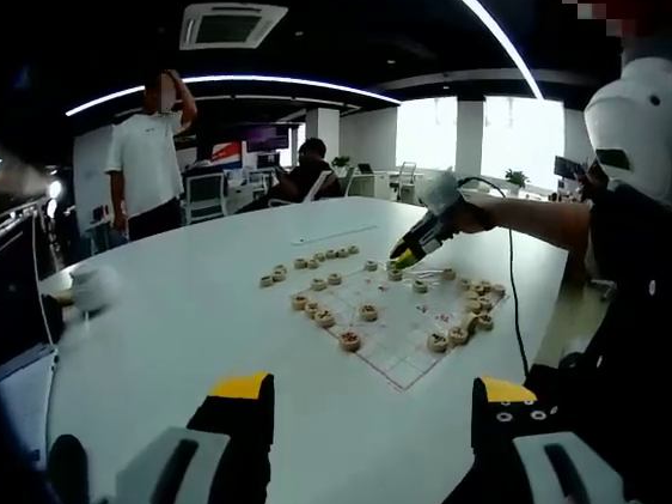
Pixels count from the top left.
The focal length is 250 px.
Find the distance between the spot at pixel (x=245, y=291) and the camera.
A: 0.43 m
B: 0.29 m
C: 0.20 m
A
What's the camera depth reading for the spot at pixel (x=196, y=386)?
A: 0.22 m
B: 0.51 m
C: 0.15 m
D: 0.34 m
A
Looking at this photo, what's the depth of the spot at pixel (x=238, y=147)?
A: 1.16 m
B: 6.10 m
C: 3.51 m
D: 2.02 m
B
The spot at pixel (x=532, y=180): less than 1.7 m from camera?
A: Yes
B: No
B
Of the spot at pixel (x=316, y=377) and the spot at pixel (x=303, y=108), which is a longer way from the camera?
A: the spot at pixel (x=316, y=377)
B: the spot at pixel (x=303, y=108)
B
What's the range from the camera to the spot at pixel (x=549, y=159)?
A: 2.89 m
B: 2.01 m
A
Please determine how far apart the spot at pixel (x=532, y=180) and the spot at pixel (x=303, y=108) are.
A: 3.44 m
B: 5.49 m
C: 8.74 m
B
